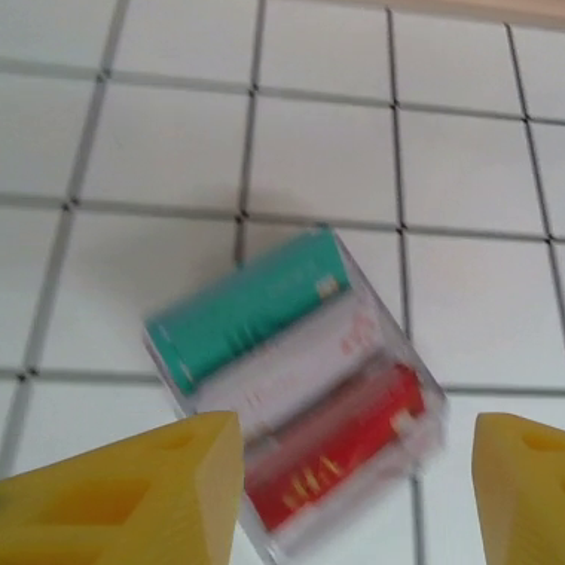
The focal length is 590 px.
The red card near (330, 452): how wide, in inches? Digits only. 1.3
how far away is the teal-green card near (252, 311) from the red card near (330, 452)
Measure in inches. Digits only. 2.8
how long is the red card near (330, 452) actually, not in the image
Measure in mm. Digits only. 90
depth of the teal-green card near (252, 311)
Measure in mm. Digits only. 265
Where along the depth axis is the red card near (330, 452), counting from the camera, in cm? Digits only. 25.6
